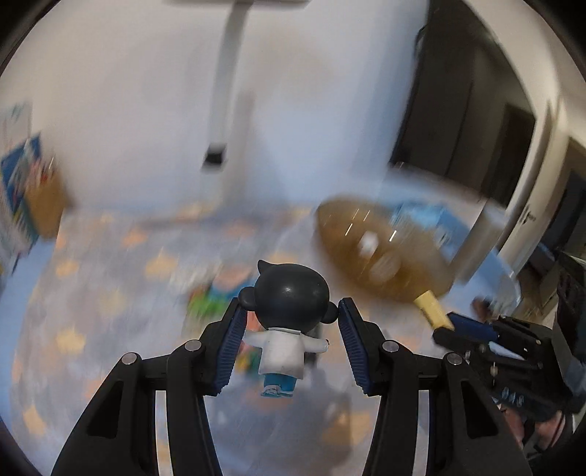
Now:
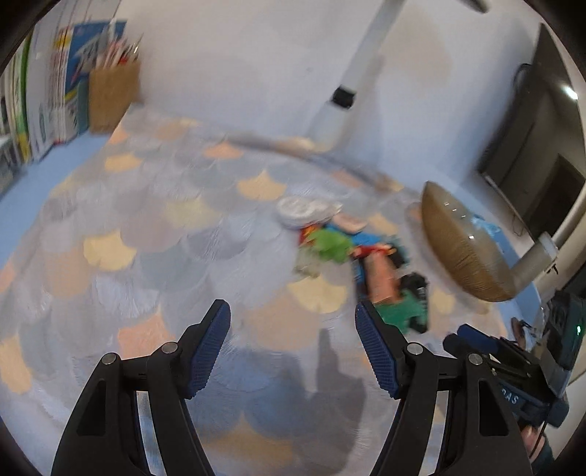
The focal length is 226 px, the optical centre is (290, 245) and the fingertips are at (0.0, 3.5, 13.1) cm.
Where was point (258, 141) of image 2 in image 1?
[158, 220]
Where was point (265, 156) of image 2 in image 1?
[164, 233]
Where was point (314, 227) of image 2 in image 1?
[198, 292]
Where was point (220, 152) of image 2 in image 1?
[131, 240]
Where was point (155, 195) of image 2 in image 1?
[91, 291]
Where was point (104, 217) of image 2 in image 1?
[63, 315]
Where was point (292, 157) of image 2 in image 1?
[186, 226]
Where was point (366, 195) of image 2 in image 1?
[260, 238]
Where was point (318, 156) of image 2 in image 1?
[208, 216]
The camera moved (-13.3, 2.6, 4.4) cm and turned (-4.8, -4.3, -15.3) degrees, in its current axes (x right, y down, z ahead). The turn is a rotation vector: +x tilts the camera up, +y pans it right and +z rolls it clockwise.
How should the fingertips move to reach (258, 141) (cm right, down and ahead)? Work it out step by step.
In image 1: (158, 220)
Lens distortion: too large to triangulate
Depth by eye: about 30.2 cm
Right of the camera: about -4.6 cm
Down from the camera: about -15.1 cm
From the fingertips = (right, down, depth) - fingertips = (-4.6, -15.1, 30.2) - (0.0, 3.5, 13.1) = (-4.6, -18.6, 17.1) cm
If I closed now, would that point be between the fingertips? no
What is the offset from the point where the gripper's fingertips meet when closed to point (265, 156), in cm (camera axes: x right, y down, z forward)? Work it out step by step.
In image 1: (164, 233)
Lens distortion: too large to triangulate
Depth by eye: about 30.0 cm
Right of the camera: about -3.5 cm
Down from the camera: about -12.6 cm
From the fingertips = (right, down, depth) - fingertips = (-3.5, -12.6, 30.0) - (0.0, 3.5, 13.1) = (-3.5, -16.1, 16.9) cm
If I closed now, would that point be between the fingertips? no
